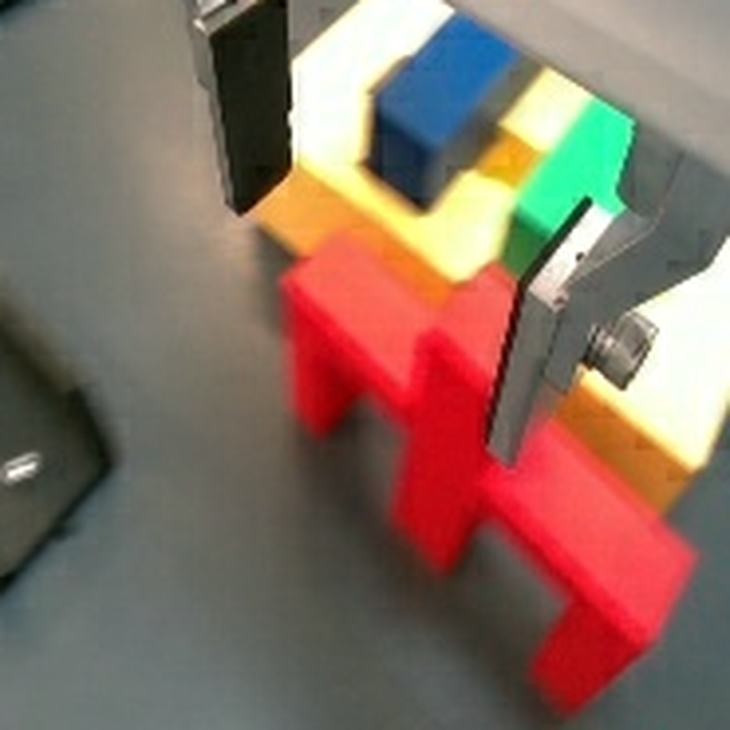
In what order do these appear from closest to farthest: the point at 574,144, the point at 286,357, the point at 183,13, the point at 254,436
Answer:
the point at 574,144
the point at 254,436
the point at 286,357
the point at 183,13

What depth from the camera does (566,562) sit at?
0.633 feet

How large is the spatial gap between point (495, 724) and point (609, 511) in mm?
80

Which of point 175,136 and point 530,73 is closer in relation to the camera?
point 530,73

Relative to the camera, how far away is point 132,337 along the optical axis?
0.992 ft

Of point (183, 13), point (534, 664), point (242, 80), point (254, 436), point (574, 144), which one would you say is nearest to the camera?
point (242, 80)

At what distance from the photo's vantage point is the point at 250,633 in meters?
0.241

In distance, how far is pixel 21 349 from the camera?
0.844 feet

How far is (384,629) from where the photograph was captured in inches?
9.68

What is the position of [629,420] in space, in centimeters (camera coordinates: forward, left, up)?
(23.5, -10.0, -1.6)

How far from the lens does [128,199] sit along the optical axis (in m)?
0.344

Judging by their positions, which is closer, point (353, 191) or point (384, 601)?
point (384, 601)

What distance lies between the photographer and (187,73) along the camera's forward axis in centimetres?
39.7

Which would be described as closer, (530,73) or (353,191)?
(353,191)

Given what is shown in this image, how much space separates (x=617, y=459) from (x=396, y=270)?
111 millimetres

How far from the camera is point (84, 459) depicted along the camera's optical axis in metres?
0.266

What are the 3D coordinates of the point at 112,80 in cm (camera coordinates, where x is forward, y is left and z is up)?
(39.0, 16.0, 13.5)

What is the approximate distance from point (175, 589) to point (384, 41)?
0.232 meters

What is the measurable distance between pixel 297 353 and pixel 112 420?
0.095m

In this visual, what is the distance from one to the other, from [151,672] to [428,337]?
147mm

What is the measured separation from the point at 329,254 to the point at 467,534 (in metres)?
0.099

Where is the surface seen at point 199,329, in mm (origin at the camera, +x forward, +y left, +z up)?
(307, 83, 13)

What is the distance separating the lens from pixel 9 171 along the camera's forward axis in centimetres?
34.9
